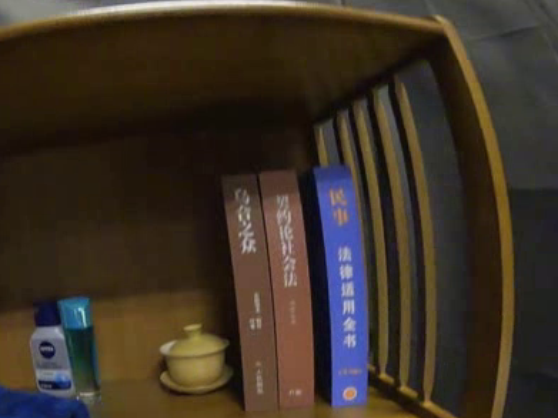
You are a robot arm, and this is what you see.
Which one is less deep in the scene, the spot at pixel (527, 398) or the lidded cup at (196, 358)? the lidded cup at (196, 358)
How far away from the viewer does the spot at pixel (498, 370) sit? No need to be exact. 0.30 metres
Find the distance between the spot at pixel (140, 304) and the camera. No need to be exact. 0.58 metres
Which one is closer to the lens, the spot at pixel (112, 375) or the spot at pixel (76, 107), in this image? the spot at pixel (76, 107)
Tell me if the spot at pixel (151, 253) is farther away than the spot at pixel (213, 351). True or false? true
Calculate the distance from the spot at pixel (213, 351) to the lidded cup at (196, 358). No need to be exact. 0.02 metres
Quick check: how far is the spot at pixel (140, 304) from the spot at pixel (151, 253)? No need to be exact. 0.08 metres
